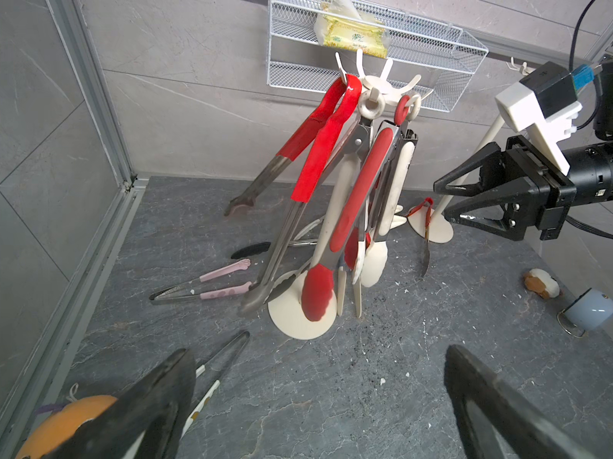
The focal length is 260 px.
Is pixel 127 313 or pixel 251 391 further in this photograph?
pixel 127 313

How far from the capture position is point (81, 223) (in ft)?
1.831

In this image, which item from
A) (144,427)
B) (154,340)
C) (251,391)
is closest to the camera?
(144,427)

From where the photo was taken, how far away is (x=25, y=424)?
1.255 ft

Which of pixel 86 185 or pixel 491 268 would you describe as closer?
pixel 86 185

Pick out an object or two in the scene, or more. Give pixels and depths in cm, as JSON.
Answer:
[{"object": "pale blue cup", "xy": [590, 310], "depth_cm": 53.9}]

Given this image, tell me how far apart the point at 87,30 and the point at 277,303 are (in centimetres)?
61.4

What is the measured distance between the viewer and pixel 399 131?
27.3 cm

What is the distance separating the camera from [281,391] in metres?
0.420

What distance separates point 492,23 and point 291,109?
0.509 m

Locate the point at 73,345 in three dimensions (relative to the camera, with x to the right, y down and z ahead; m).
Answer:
(-0.358, 0.167, 0.422)

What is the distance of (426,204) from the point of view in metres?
0.800

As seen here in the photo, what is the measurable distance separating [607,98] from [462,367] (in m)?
0.309

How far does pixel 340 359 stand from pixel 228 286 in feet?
0.820

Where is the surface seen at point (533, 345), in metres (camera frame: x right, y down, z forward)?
(0.492, 0.234, 0.538)

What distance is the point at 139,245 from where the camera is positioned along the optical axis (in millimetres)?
552

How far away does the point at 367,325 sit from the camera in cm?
51.1

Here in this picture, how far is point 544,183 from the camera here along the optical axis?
232 mm
